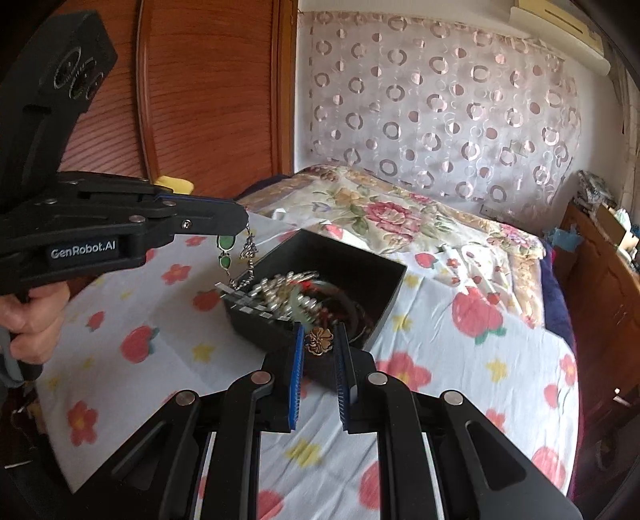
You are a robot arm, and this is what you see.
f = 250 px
Prompt: The spot at pixel <267, 91> or the spot at pixel <271, 453>, farther from camera? Reply in plain English.
Response: Of the pair the spot at pixel <267, 91> and the spot at pixel <271, 453>, the one farther out is the spot at pixel <267, 91>.

Prompt: Verify: the spot at pixel <389, 147> has smaller depth from the camera than the spot at pixel <420, 291>. Reply YES or NO.
Response: NO

Prompt: How far does the spot at pixel <495, 175> lie from the point of view of this shot? Answer in cm. Reply in plain English.
Response: The camera sees the spot at pixel <495, 175> at a depth of 142.1 centimetres.

Prompt: Camera-wise, the spot at pixel <171, 91> or the spot at pixel <275, 365>, which is closer? Reply in plain English.
Response: Comparing the spot at pixel <171, 91> with the spot at pixel <275, 365>, the nearer to the camera is the spot at pixel <275, 365>.

Prompt: Distance of the spot at pixel <267, 91> relative to the spot at pixel <275, 365>? Answer in cm. Reply in plain English.
Response: The distance of the spot at pixel <275, 365> from the spot at pixel <267, 91> is about 129.3 centimetres.

